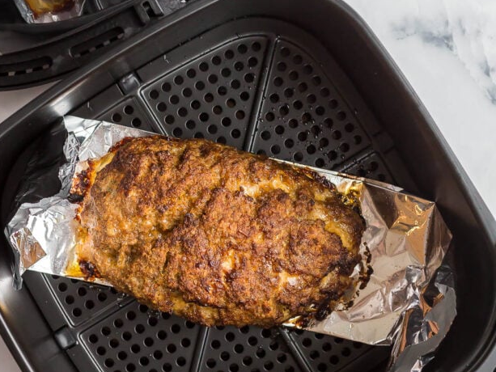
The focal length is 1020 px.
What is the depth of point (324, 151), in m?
0.54
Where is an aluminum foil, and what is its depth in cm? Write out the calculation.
Position in the image: (375, 294)
Endpoints: (21, 188), (453, 298)
Size in pixels = sqrt((453 - 21)**2 + (298 - 188)**2) = 446 px
Real size ~ 23.0 cm
Distance = focal length * real size / size in pixels = 1020 * 23.0 / 446 = 52.6 cm
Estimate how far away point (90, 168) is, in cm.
53.4
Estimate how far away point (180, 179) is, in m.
0.51
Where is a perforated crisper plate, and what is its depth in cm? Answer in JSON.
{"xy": [184, 355], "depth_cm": 53.6}
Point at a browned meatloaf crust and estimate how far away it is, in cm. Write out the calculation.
Position in the image: (214, 233)
Endpoints: (73, 192), (357, 262)
Size in pixels = sqrt((357 - 73)**2 + (262 - 192)**2) = 292 px
Real size ~ 14.6 cm
Distance = focal length * real size / size in pixels = 1020 * 14.6 / 292 = 51.0 cm
